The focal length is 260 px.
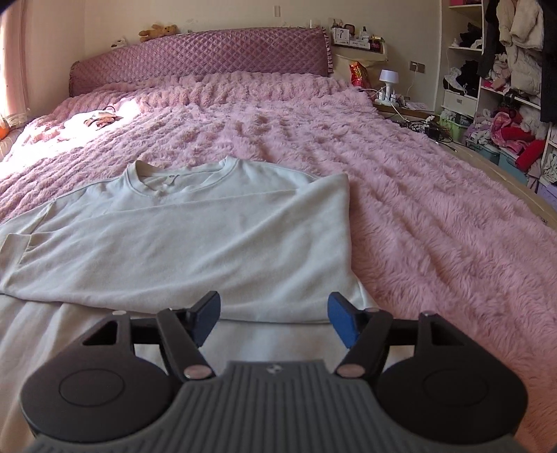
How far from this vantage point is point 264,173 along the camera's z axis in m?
0.383

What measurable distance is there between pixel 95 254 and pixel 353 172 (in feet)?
1.232

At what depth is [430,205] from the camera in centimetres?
30.7

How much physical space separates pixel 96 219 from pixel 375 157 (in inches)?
19.24

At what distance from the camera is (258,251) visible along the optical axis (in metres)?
0.237

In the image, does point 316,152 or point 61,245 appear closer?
point 61,245

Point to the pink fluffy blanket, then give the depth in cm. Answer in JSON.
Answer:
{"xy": [435, 216], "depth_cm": 28.6}

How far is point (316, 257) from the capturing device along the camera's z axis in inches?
8.77

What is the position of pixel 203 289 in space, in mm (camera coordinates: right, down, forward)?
(-57, 44, 201)

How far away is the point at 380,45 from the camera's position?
150.2cm

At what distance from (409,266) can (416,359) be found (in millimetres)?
184

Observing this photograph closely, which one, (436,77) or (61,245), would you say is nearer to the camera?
(61,245)

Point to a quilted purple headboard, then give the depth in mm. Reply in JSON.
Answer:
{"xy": [202, 59], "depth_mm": 1446}

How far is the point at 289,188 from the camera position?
1.137 ft

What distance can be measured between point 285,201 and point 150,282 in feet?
0.591

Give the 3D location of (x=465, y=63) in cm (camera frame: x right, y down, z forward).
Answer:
(182.3, -163.6, 156.5)

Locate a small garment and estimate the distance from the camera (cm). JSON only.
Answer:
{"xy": [101, 118], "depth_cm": 98.4}

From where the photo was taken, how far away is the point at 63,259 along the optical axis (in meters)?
0.223

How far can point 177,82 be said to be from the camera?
54.23 inches

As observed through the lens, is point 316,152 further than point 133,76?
No

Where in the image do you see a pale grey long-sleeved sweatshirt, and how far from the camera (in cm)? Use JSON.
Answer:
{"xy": [195, 237], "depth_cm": 25.9}
